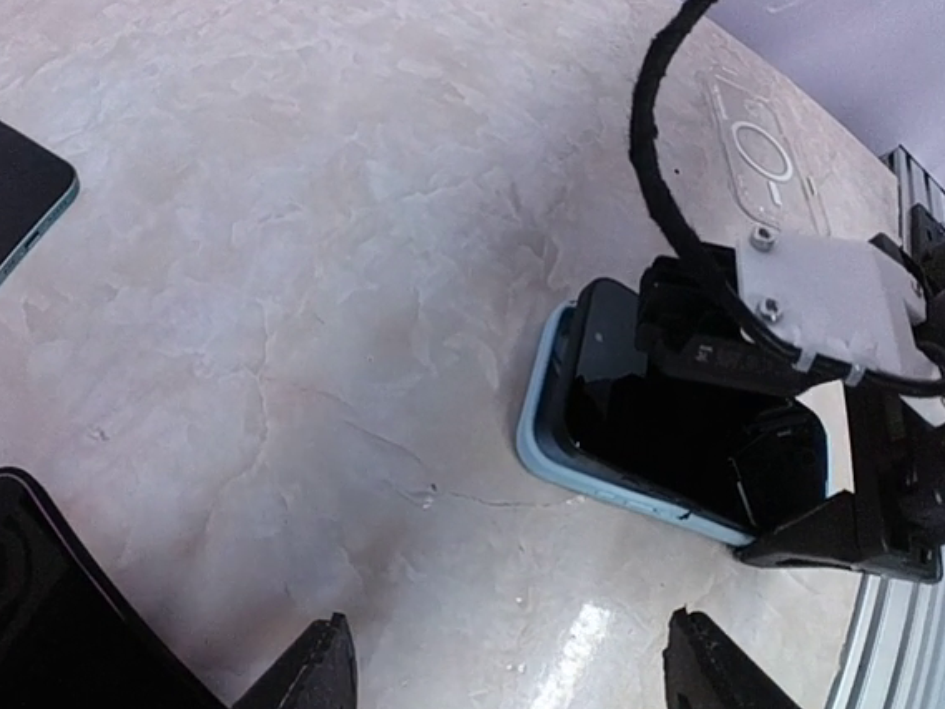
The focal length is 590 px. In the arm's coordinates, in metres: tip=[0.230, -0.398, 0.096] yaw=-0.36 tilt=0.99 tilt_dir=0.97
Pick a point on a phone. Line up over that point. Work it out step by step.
Phone: at (22, 185)
Spot straight below the gripper: (414, 645)
Error right in the picture ≈ -0.179 m
Error up in the picture ≈ 0.149 m
Picture right, in the arm's axes = (cos(yaw), sin(yaw)) = (cos(-0.36), sin(-0.36)) = (0.936, -0.352)
Picture up, in the arm's axes = (-sin(yaw), cos(yaw)) = (0.352, 0.936)
Move = error right * picture right + error up * picture up = -0.179 * (0.936, -0.352) + 0.149 * (0.352, 0.936) = (-0.115, 0.202) m
Target = tip + move = (0.230, -0.398) + (-0.115, 0.202) = (0.115, -0.196) m
Length of the move = sqrt((-0.115)^2 + 0.202^2) = 0.232 m
Lined up to begin with (within 0.02 m)? 0.232 >= 0.02, so no
